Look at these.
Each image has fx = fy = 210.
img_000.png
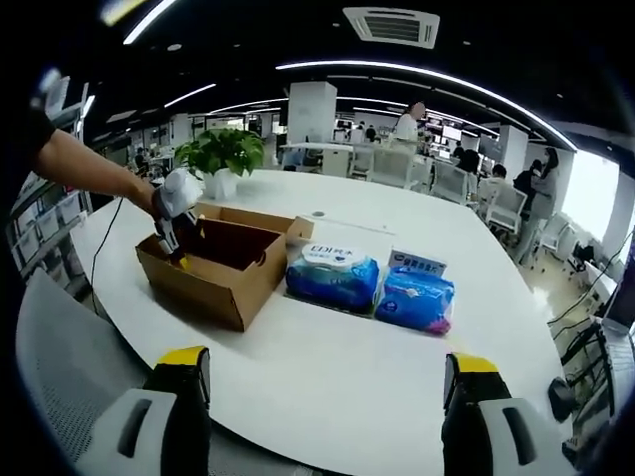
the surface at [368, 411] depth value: 18.0 centimetres
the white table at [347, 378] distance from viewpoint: 22.3 centimetres
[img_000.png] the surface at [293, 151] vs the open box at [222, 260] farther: The surface at [293, 151]
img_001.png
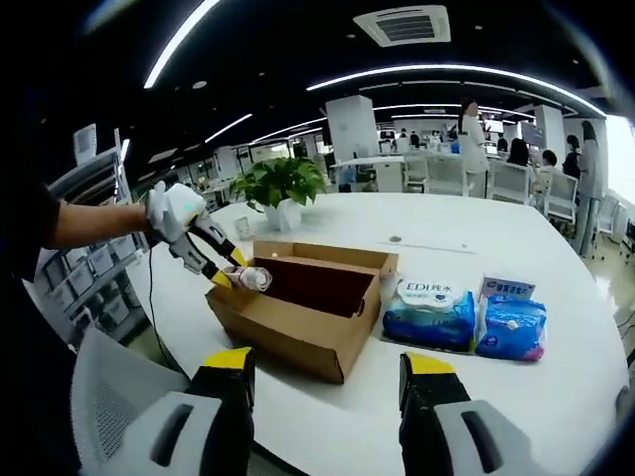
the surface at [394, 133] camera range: 560.1 centimetres
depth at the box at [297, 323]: 37.4 centimetres
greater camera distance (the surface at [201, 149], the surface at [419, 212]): The surface at [201, 149]
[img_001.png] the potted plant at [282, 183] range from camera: 76.9 centimetres
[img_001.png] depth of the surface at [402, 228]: 67.0 centimetres
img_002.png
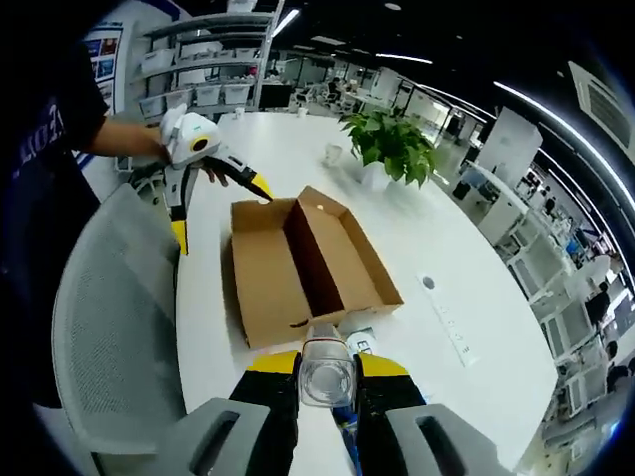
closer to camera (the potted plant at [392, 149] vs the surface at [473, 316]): The surface at [473, 316]
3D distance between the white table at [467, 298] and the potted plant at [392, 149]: 53.0 centimetres
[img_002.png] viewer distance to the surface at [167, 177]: 23.4 centimetres
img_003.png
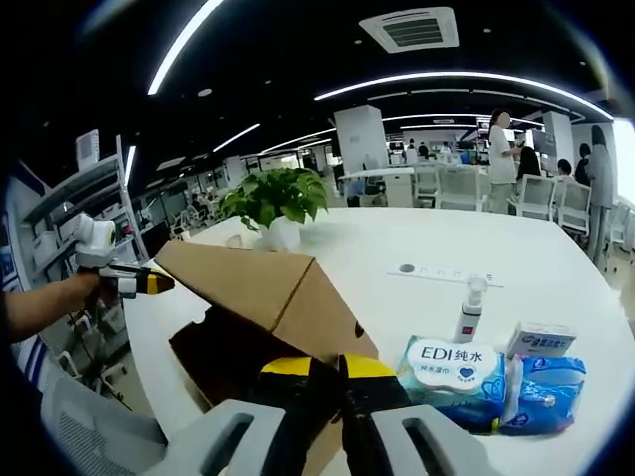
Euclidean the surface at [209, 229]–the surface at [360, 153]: 460.6 centimetres
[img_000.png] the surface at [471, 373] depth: 6.2 centimetres
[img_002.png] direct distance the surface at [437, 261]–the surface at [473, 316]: 20.7 centimetres
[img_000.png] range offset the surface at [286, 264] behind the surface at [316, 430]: 22.6 centimetres
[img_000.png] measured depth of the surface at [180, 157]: 67.2 centimetres
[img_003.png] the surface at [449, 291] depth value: 36.7 centimetres
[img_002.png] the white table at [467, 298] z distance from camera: 49.4 centimetres
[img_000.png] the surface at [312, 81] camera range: 463.4 centimetres
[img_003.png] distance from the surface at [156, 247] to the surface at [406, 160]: 553.3 centimetres
